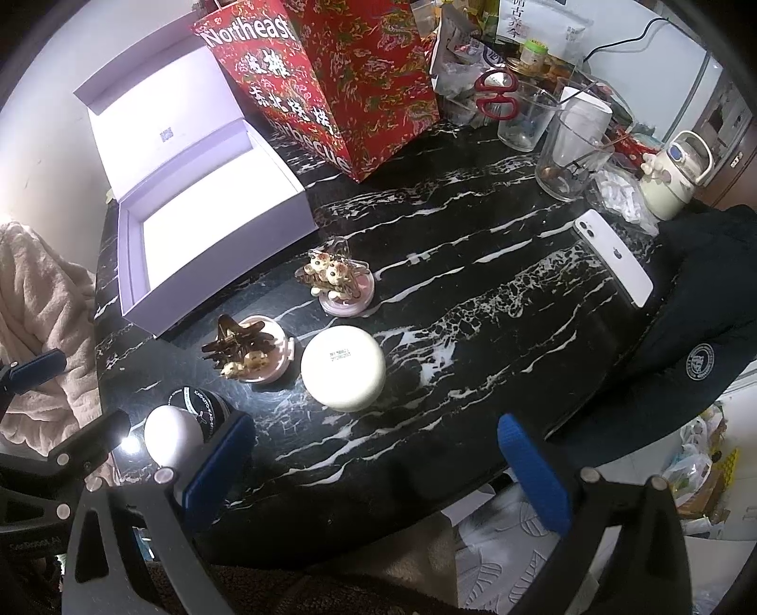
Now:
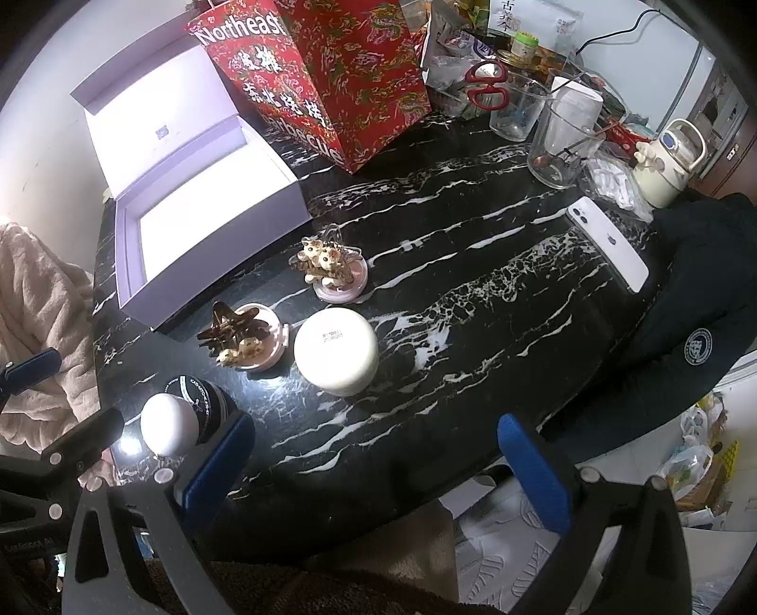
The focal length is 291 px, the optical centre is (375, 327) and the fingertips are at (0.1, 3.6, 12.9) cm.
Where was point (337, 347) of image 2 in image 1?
[345, 366]
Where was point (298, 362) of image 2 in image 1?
[304, 377]
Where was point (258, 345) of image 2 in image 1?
[263, 358]
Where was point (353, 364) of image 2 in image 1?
[361, 383]
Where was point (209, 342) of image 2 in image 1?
[213, 355]
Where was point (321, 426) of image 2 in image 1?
[326, 439]
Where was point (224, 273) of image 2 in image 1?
[228, 282]
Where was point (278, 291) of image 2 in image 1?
[283, 302]
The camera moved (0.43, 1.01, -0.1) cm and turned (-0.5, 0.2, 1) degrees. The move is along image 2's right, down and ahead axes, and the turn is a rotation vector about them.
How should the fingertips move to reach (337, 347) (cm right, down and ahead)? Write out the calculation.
Match in image 1: (345, 366)
Lens distortion: small
Corrected for the turn = (345, 366) rotated by (0.5, -0.2, -1) degrees = (345, 364)
Disparity in y = 364 - 347 = 17 px
Pixels from centre = 364 - 327 = 37 px
Depth = (focal length * move down - pixels from centre * move ahead) / disparity = (291 * 1.01 - 37 * (-0.1)) / 17 = (293.91 - (-3.7)) / 17 = 297.61 / 17 = 17.5 cm
Right of the camera = (x - centre x) * depth / focal length = (337 - 375) * 17.5 / 291 = -2.3 cm
Down from the camera = (y - centre y) * depth / focal length = (347 - 327) * 17.5 / 291 = 1.2 cm
From the fingertips = (right, down, depth) - fingertips = (-2.3, 1.2, 17.5) - (0.1, 3.6, 12.9) = (-2.4, -2.4, 4.6) cm
Would closing now pinch that exact spot? no
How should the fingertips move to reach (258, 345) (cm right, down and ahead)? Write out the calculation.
Match in image 1: (263, 358)
Lens distortion: too large to triangulate
Depth: about 21.6 cm
Right of the camera: about -9.2 cm
Down from the camera: about 1.4 cm
From the fingertips = (right, down, depth) - fingertips = (-9.2, 1.4, 21.6) - (0.1, 3.6, 12.9) = (-9.3, -2.2, 8.7) cm
Would closing now pinch that exact spot? no
